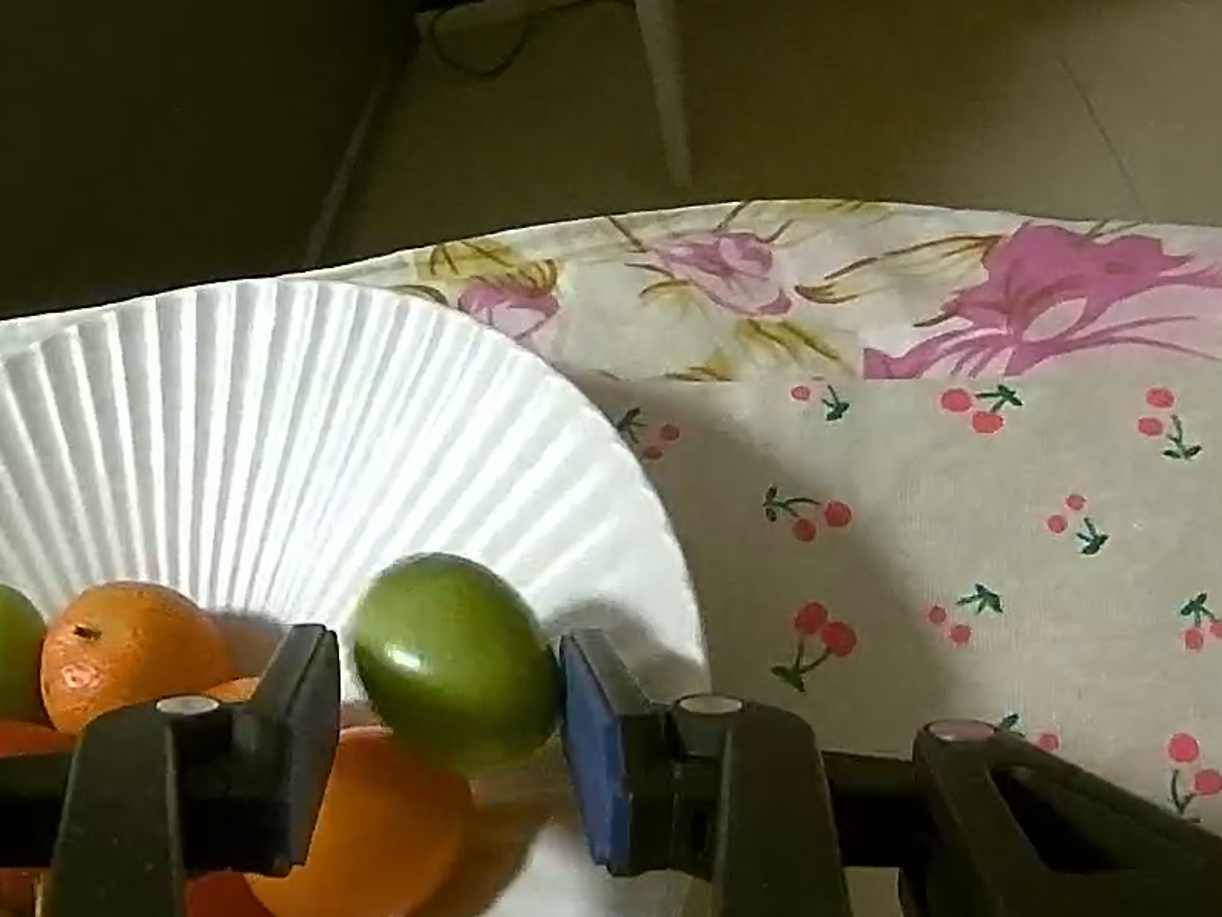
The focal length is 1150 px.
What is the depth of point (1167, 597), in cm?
18.3
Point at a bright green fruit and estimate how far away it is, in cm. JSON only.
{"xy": [450, 654], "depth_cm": 13.5}
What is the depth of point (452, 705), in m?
0.133
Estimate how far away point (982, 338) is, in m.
0.236
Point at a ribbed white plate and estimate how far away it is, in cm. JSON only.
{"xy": [253, 446], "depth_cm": 23.4}
